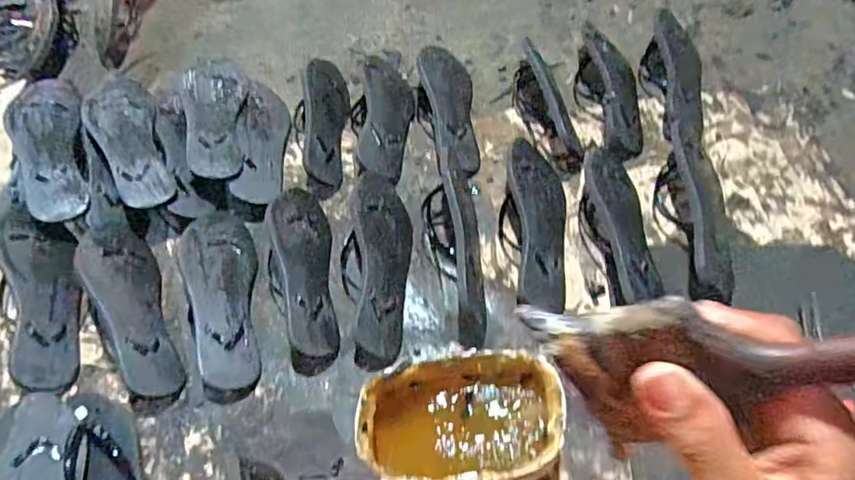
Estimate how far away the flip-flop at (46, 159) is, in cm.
75.2
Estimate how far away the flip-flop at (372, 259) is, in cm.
69.4
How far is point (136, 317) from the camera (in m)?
0.65
